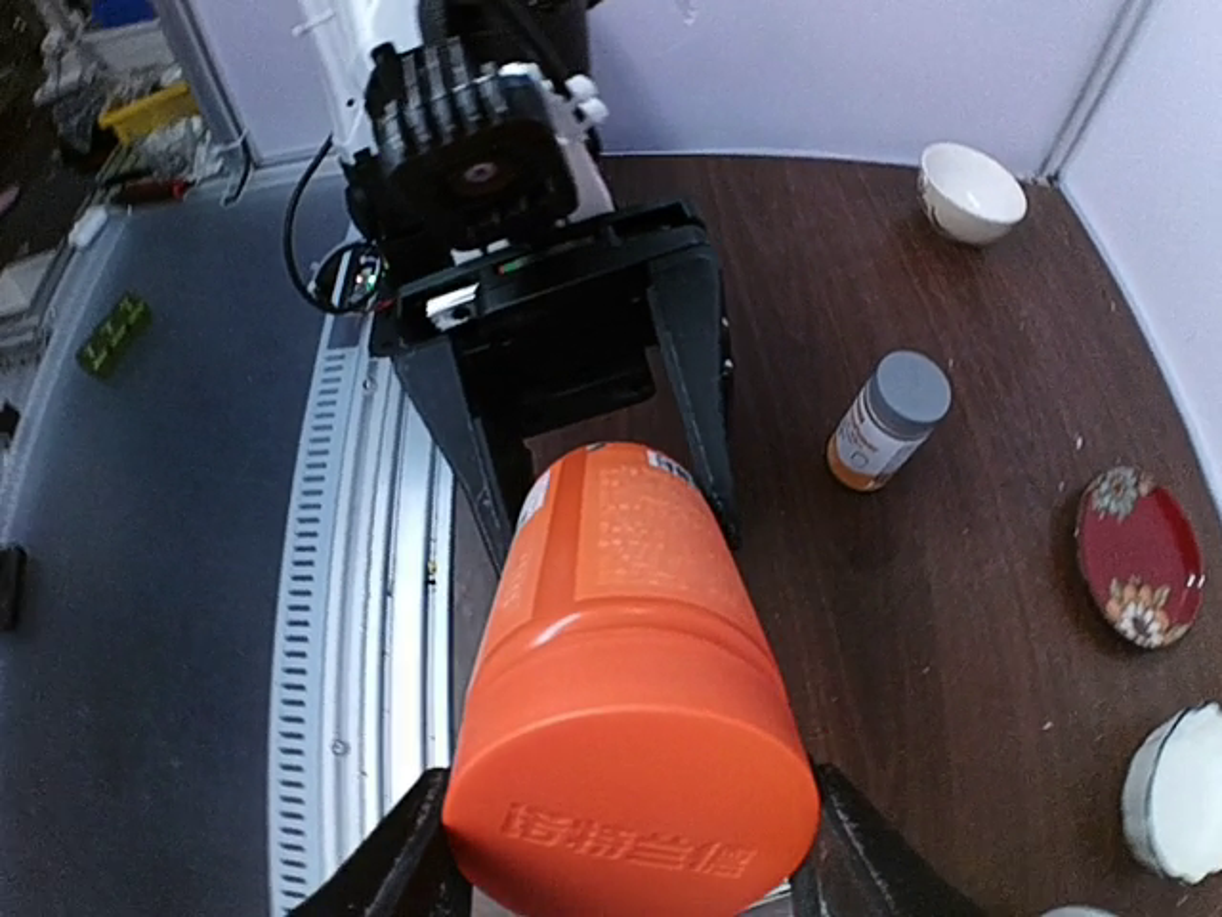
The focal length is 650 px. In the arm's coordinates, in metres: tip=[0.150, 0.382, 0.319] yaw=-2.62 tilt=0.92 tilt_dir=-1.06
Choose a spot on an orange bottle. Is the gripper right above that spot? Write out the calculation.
Orange bottle: pixel (631, 778)
Where the gripper would land: (630, 800)
Gap right in the picture: about 0.000 m
Gap up in the picture: about 0.004 m
Picture right, in the arm's axes = (cos(yaw), sin(yaw)) = (cos(-2.62), sin(-2.62)) = (-0.867, -0.498)
Picture up, in the arm's axes = (-sin(yaw), cos(yaw)) = (0.498, -0.867)
Move = gap right * picture right + gap up * picture up = 0.000 * (-0.867, -0.498) + 0.004 * (0.498, -0.867) = (0.002, -0.003) m
New position = tip + move = (0.150, 0.382) + (0.002, -0.003) = (0.152, 0.379) m
Distance to move = sqrt(0.002^2 + (-0.003)^2) = 0.004 m
Lined up (within 0.02 m)? 0.004 < 0.02, so yes
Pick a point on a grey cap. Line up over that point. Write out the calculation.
Grey cap: pixel (909, 390)
Where the gripper would land: (630, 800)
Gap right in the picture: about 0.175 m
Gap up in the picture: about 0.213 m
Picture right, in the arm's axes = (cos(yaw), sin(yaw)) = (cos(-2.62), sin(-2.62)) = (-0.867, -0.498)
Picture up, in the arm's axes = (-sin(yaw), cos(yaw)) = (0.498, -0.867)
Move = gap right * picture right + gap up * picture up = 0.175 * (-0.867, -0.498) + 0.213 * (0.498, -0.867) = (-0.046, -0.272) m
New position = tip + move = (0.150, 0.382) + (-0.046, -0.272) = (0.104, 0.110) m
Distance to move = sqrt((-0.046)^2 + (-0.272)^2) = 0.276 m
Already lined up (within 0.02 m)? 0.276 >= 0.02, so no
